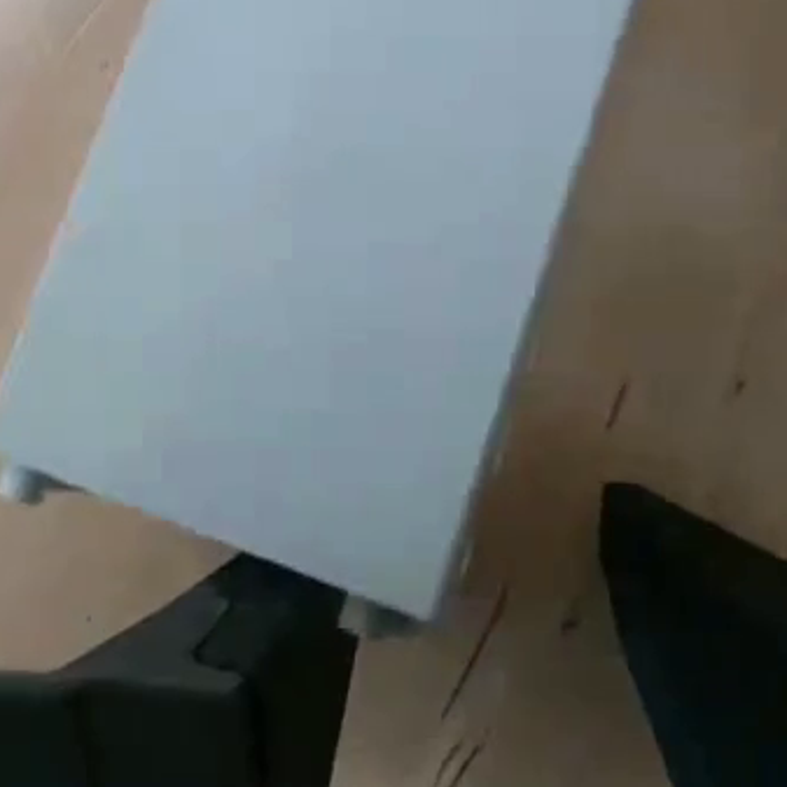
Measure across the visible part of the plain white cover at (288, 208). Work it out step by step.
Real span ≈ 4.7 cm
Edge pixels: (97, 145), (534, 291)
Apparent span = √((534 - 97)² + (291 - 145)²) = 461 px
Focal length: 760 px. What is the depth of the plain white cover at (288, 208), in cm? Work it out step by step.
Distance from the camera = focal length × real span / apparent span = 760 × 4.7 / 461 = 7.7 cm
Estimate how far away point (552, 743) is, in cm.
10.8
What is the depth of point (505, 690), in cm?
11.0
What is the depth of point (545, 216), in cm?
7.0
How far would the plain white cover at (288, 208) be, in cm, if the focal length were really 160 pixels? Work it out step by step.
Distance from the camera = focal length × real span / apparent span = 160 × 4.7 / 461 = 1.6 cm
